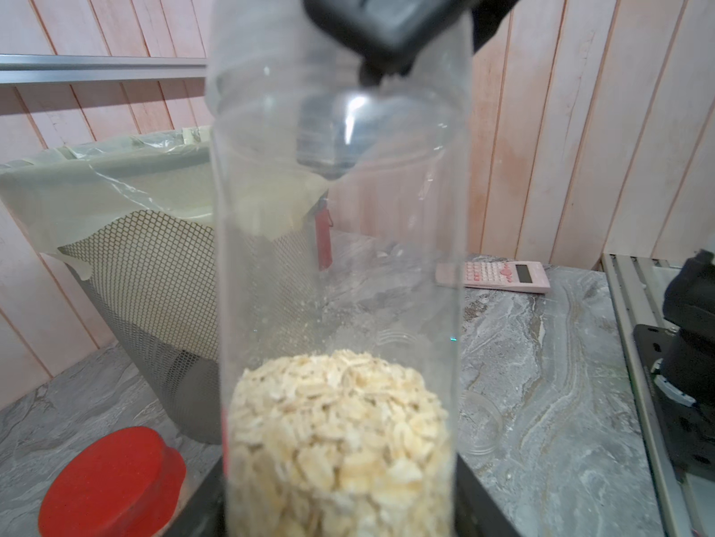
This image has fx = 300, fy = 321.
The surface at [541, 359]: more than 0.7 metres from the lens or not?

no

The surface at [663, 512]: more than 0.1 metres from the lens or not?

yes

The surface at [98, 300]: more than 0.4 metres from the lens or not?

no

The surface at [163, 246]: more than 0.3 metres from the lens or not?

no

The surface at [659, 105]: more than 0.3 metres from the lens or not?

yes

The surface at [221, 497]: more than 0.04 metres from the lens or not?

yes

